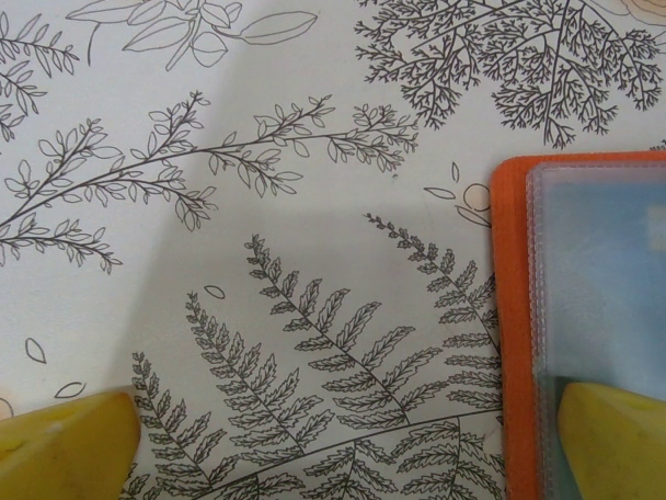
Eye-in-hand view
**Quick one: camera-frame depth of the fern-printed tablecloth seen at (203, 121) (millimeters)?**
108 mm

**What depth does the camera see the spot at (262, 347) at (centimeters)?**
9.9 cm

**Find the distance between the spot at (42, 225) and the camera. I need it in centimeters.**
10.2 cm

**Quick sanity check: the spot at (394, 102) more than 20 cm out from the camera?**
No

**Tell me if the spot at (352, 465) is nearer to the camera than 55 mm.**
No

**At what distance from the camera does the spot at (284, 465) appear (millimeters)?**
95 mm

